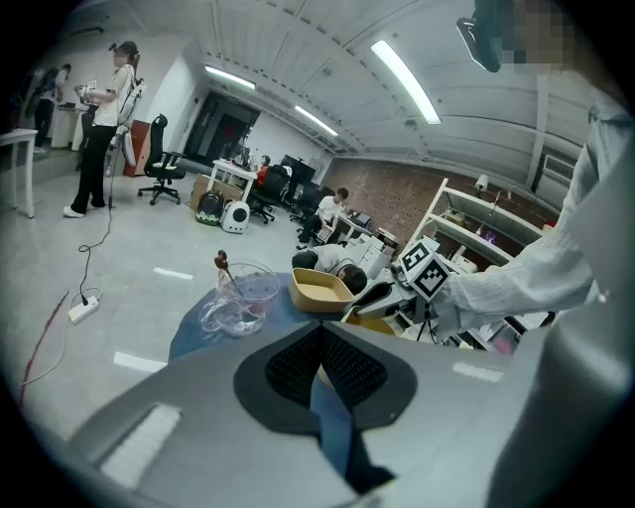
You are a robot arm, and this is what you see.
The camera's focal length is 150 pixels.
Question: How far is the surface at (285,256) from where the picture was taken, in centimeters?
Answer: around 194 cm

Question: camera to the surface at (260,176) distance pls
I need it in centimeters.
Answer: around 282 cm

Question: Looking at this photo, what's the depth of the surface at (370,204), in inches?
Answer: around 131 in

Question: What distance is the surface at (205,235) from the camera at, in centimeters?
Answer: around 141 cm

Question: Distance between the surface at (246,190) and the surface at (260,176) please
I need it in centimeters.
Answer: around 128 cm

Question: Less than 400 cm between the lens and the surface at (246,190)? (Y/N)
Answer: Y

